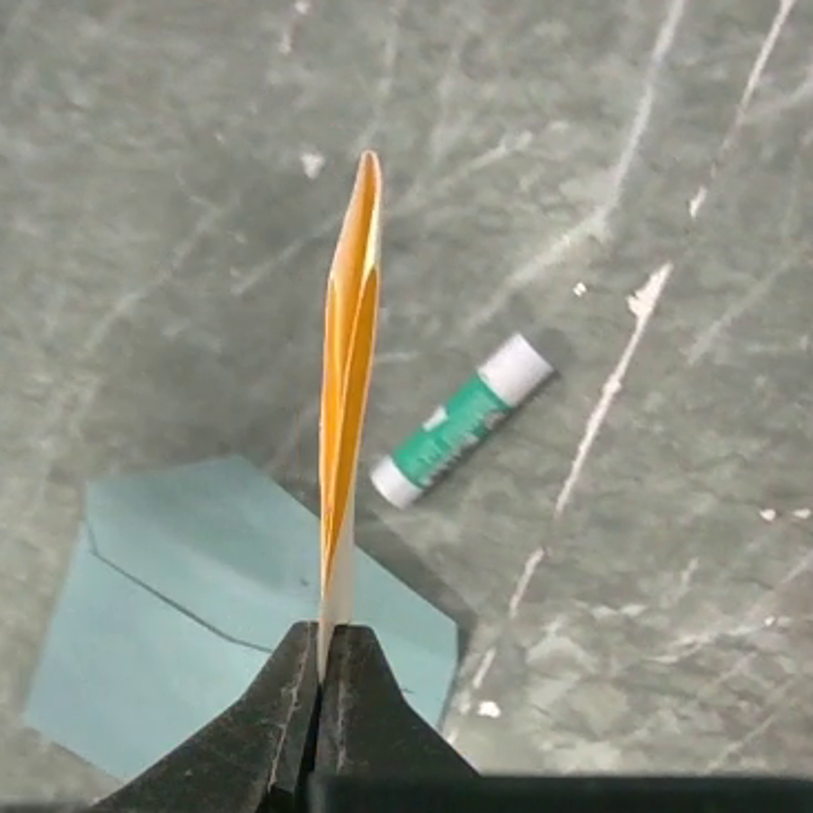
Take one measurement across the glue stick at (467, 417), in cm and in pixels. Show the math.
Actual size ~ 8.1 cm
Opposite edges: (384, 497), (537, 350)
Size in pixels = sqrt((537 - 384)**2 + (497 - 350)**2) = 212 px
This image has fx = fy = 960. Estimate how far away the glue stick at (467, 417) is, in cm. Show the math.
Depth = focal length * actual size / size in pixels = 960 * 8.1 / 212 = 36.7 cm
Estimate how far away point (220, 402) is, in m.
0.45
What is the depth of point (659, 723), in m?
0.33
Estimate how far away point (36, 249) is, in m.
0.54
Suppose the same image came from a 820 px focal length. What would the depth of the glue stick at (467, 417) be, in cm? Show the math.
Depth = focal length * actual size / size in pixels = 820 * 8.1 / 212 = 31.3 cm
